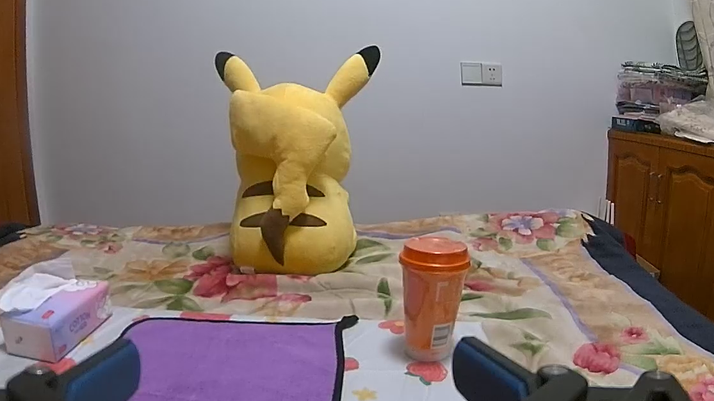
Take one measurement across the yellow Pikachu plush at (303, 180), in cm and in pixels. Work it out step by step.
Physical size: about 35.9 cm
Opposite edges: (299, 85), (307, 274)
Size in pixels = sqrt((307 - 299)^2 + (274 - 85)^2) = 189 px
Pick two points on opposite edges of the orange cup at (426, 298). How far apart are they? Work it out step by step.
Physical size: about 6.6 cm
Opposite edges: (403, 298), (460, 298)
Size in pixels = 460 - 403 = 57 px
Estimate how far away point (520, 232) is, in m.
1.028
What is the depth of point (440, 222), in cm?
110.9
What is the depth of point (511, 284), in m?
0.789
